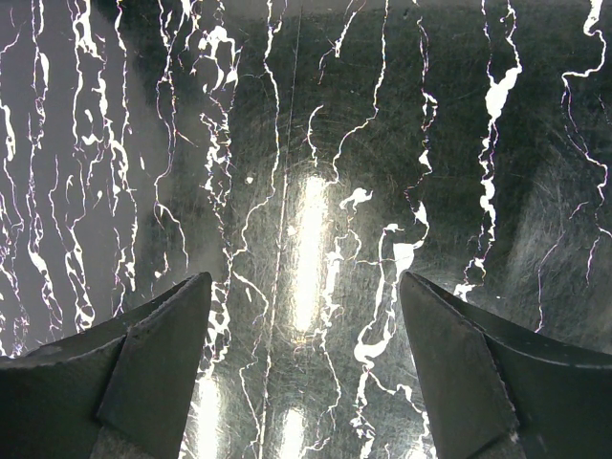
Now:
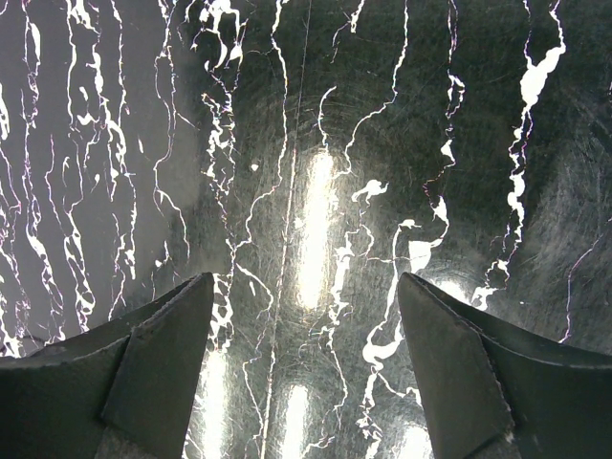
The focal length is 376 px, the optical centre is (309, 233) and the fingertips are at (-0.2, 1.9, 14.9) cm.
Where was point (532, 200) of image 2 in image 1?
[502, 202]
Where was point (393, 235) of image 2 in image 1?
[379, 239]
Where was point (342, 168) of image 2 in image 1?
[331, 178]
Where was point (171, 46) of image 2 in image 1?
[172, 71]
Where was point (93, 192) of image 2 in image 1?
[95, 208]
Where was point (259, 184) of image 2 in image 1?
[254, 195]
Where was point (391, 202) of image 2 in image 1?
[376, 208]
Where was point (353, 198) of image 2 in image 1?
[341, 205]
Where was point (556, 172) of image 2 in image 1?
[520, 176]
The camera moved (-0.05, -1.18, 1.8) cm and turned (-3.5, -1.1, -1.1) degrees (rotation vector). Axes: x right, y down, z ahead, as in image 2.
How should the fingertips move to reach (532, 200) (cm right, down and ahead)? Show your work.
Match in image 1: (502, 202)
Lens distortion: small
With the camera's turn undone = (502, 202) rotated by (3.5, 1.1, 1.1) degrees = (513, 182)
Parallax in x = 513 - 532 = -19 px
Pixels from centre = 513 - 309 = 204 px
Depth = (focal length * move right - pixels from centre * move ahead) / parallax = (376 * (-0.05) - 204 * 1.8) / (-19) = (-18.8 - 367.2) / (-19) = -386 / (-19) = 20.3 cm
Right of the camera ~ 12.2 cm
Down from the camera ~ -1.8 cm
Offset = (right, down, depth) - fingertips = (12.2, -1.8, 20.3) - (-0.2, 1.9, 14.9) = (12.4, -3.7, 5.4) cm
Between the fingers? no
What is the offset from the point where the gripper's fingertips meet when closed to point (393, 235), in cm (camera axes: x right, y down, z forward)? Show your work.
Match in image 1: (379, 239)
Lens distortion: small
With the camera's turn undone = (379, 239) rotated by (3.5, 1.1, 1.1) degrees = (387, 217)
Parallax in y = 217 - 235 = -18 px
Pixels from centre = 217 - 233 = -16 px
Depth = (focal length * move down - pixels from centre * move ahead) / parallax = (376 * (-1.18) - (-16) * 1.8) / (-18) = (-443.68 - (-28.8)) / (-18) = -414.88 / (-18) = 23.0 cm
Right of the camera = (x - centre x) * depth / focal length = (393 - 309) * 23.0 / 376 = 5.1 cm
Down from the camera = (y - centre y) * depth / focal length = (235 - 233) * 23.0 / 376 = 0.1 cm
Offset = (right, down, depth) - fingertips = (5.1, 0.1, 23.0) - (-0.2, 1.9, 14.9) = (5.3, -1.8, 8.1) cm
Between the fingers? no
